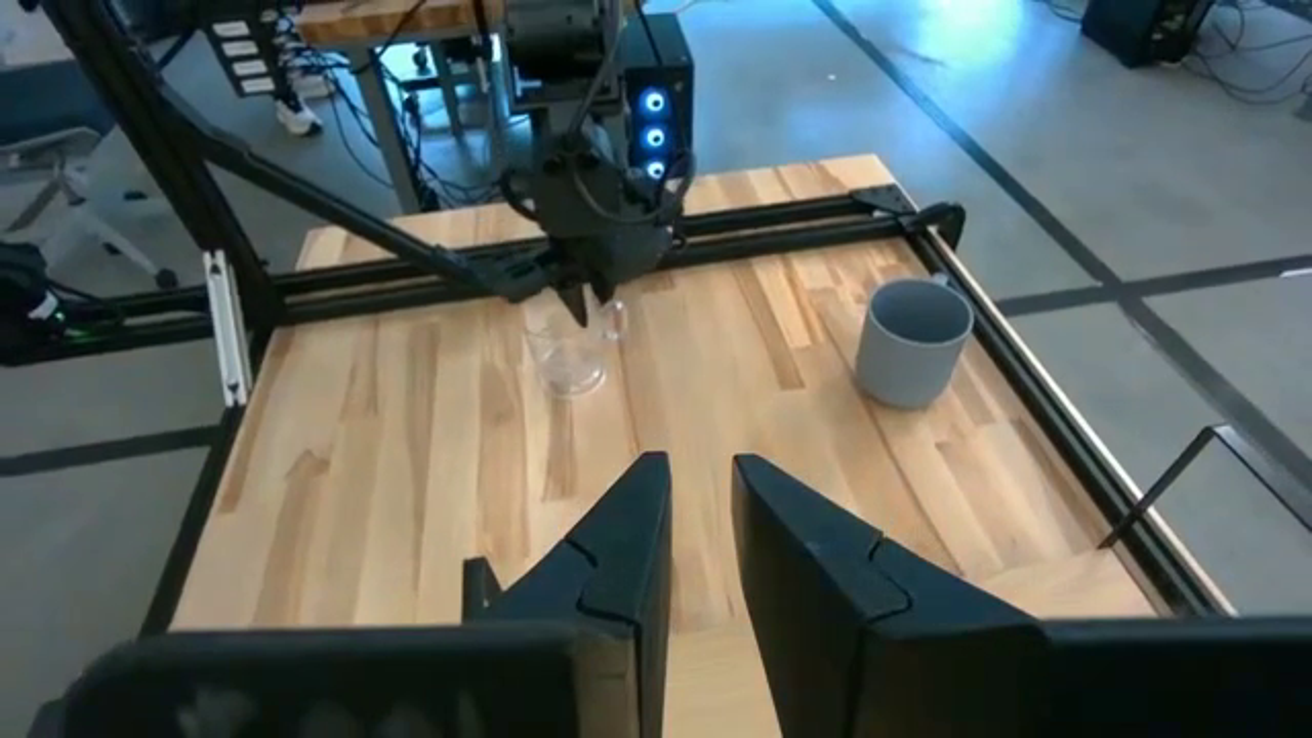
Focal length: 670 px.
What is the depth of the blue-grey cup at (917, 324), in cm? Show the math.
Real span ~ 11.5 cm
Opposite edges: (897, 407), (929, 279)
Span in pixels = sqrt((929 - 897)**2 + (407 - 279)**2) = 132 px
Distance from the camera = focal length * real span / span in pixels = 670 * 11.5 / 132 = 58.4 cm
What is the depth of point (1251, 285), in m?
1.980
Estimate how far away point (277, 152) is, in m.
2.663
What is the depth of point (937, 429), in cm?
58.9
